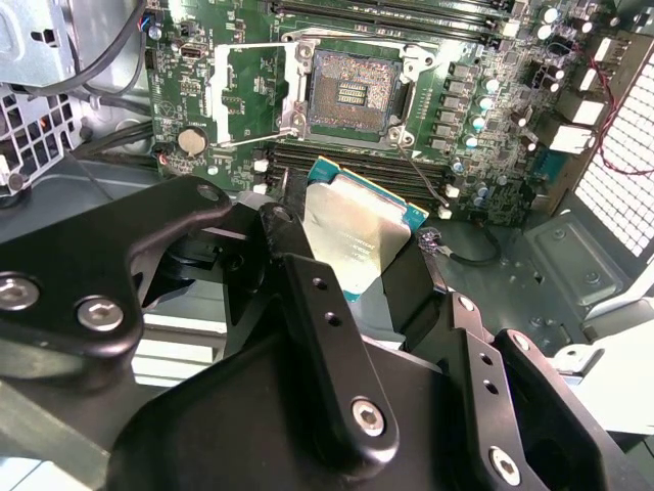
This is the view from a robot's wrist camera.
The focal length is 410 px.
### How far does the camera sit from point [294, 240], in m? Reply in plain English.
The depth is 0.107 metres.

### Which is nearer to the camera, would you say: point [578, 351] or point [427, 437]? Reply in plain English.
That would be point [427, 437].

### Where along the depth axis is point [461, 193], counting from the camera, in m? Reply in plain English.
0.326 metres, roughly.

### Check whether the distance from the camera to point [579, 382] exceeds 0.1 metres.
yes

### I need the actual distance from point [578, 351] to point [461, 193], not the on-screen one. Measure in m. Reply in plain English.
About 0.149 metres, straight-line.

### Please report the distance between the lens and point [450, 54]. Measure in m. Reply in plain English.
Somewhere near 0.266 metres.

